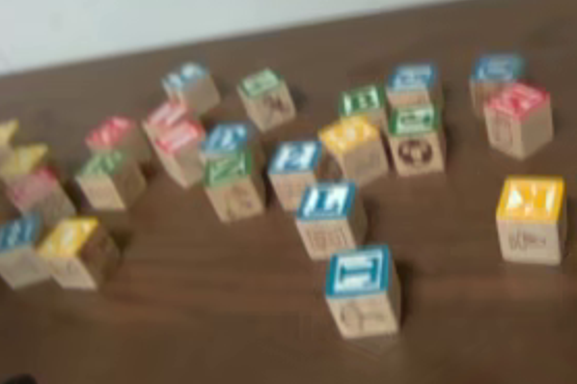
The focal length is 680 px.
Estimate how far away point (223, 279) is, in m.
0.39
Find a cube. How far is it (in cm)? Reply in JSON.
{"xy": [364, 295], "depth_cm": 31.2}
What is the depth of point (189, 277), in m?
0.40
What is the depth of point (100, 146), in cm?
48.6
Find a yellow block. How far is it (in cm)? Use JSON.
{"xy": [534, 194], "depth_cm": 33.7}
